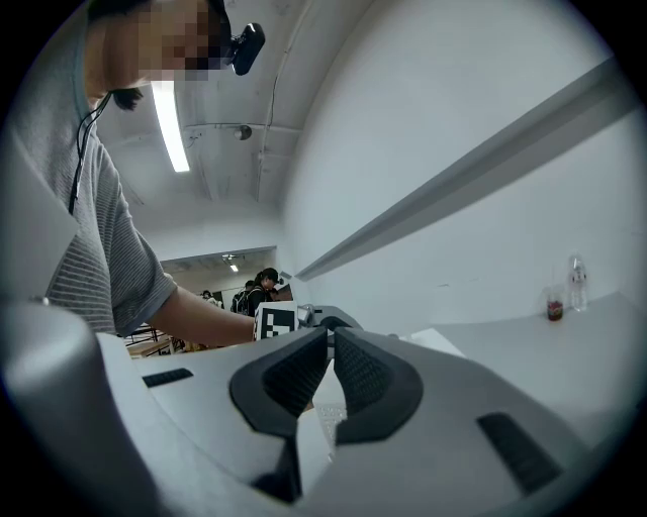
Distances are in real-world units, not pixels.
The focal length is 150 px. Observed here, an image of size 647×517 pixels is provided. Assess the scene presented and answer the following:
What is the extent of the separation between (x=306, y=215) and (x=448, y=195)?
5.621 feet

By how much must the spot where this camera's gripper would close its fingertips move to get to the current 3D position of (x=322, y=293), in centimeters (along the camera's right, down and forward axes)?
(-3.9, 53.1, 219.0)

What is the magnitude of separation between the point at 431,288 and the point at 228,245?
11.144ft

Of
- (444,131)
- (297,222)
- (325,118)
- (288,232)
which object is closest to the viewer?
(444,131)

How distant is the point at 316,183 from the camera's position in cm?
166.4

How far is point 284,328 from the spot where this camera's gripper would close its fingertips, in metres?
0.14

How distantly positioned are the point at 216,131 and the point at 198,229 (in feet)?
6.56

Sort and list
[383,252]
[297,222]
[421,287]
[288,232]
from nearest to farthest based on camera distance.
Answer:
[421,287], [383,252], [297,222], [288,232]

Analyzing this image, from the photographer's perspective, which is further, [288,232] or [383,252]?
[288,232]

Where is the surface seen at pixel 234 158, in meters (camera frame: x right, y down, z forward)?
(-1.529, -1.621, 2.064)

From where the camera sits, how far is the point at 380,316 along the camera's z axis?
1231 mm

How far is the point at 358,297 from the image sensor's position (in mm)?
1497

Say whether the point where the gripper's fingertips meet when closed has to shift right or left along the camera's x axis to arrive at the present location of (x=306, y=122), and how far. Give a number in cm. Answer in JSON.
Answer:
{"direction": "left", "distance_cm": 25.0}

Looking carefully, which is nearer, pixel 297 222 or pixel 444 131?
pixel 444 131

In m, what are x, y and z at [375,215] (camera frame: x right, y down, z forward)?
(0.330, -0.266, 0.976)

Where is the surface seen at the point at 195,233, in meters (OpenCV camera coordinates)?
(-2.697, -0.447, 2.586)

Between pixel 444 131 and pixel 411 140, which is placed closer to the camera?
pixel 444 131

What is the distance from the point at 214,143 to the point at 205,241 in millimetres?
1896

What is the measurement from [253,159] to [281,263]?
2130 mm

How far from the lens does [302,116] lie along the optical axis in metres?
1.61

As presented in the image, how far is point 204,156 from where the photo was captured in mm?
1787

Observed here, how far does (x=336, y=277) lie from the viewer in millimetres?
1864

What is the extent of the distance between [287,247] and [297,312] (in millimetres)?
3274

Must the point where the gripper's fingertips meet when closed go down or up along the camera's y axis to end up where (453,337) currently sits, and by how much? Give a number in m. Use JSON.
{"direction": "down", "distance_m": 0.378}

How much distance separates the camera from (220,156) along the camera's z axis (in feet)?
6.29

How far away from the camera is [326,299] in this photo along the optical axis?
7.302 feet

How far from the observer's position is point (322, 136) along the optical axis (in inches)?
54.46
